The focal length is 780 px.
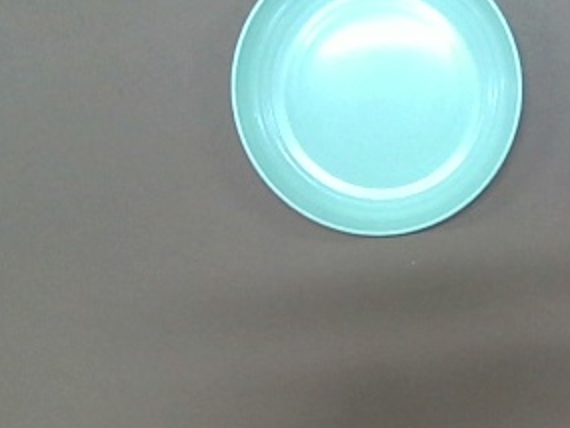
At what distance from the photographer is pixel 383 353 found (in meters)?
0.569

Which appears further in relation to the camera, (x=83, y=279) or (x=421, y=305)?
(x=83, y=279)

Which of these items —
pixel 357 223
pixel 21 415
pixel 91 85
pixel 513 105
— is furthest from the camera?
pixel 21 415

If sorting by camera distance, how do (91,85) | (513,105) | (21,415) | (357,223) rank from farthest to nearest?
(21,415)
(91,85)
(357,223)
(513,105)

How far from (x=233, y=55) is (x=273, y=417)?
0.268 meters

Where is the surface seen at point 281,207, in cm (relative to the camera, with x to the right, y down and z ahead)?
(-0.1, -0.5, 56.9)

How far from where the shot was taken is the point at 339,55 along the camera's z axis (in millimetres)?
541

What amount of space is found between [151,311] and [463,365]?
0.769ft

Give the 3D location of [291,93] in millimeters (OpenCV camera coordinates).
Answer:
(5, -84, 550)

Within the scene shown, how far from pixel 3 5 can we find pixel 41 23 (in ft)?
0.095

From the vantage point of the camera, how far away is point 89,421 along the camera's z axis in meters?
0.621

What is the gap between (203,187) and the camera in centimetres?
57.8

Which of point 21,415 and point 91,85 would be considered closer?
point 91,85

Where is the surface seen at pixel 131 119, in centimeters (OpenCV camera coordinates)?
(-10.7, -6.8, 58.1)

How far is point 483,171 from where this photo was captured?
517mm

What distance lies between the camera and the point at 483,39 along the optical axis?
51.3 centimetres

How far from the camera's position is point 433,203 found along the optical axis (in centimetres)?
53.2

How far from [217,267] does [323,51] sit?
0.174m

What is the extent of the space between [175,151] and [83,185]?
0.239 ft

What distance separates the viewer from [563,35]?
20.23 inches

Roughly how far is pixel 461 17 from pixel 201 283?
0.876ft

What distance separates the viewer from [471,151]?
0.526 meters

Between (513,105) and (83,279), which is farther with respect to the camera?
(83,279)
